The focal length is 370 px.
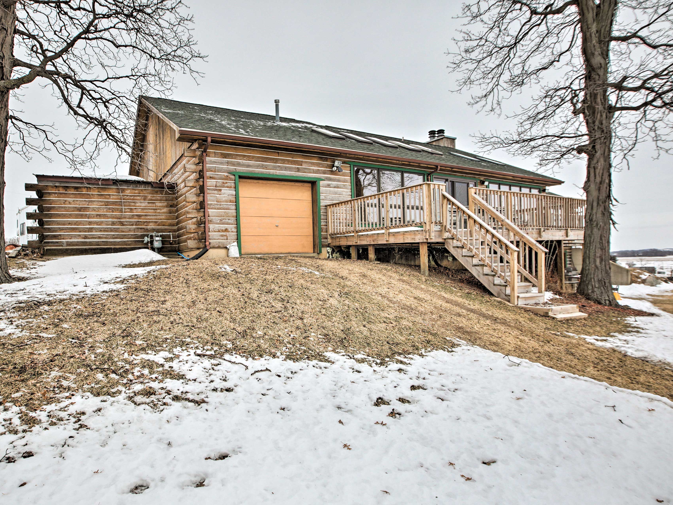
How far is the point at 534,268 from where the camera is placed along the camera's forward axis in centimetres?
824

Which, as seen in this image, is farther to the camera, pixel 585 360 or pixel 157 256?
pixel 157 256

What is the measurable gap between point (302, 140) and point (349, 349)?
764cm

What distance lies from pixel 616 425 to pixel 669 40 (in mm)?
10410

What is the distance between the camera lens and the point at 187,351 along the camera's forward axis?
3.51 meters

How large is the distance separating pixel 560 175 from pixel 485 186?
5.69 m

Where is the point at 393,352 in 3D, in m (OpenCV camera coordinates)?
(0.64, 1.13, 4.21)

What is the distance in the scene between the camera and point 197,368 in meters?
3.21

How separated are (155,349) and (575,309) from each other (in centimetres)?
758

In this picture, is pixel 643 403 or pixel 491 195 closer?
pixel 643 403

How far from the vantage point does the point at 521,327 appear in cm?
599

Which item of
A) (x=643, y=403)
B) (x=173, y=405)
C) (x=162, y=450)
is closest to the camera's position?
(x=162, y=450)

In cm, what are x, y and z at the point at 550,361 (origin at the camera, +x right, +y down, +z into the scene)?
(265, 134, 463)

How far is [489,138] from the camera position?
34.9ft

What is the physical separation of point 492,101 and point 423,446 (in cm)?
1170

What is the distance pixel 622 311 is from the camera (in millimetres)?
8474

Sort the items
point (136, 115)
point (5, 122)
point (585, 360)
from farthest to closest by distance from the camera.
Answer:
point (136, 115), point (5, 122), point (585, 360)

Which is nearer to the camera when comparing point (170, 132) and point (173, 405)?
point (173, 405)

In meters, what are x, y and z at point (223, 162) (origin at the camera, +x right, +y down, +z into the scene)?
(-2.83, -2.26, 9.18)

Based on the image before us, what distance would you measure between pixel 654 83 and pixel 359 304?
9209mm

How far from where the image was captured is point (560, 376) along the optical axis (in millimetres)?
4025

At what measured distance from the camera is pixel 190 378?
3.03m

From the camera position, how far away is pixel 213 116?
35.6 feet
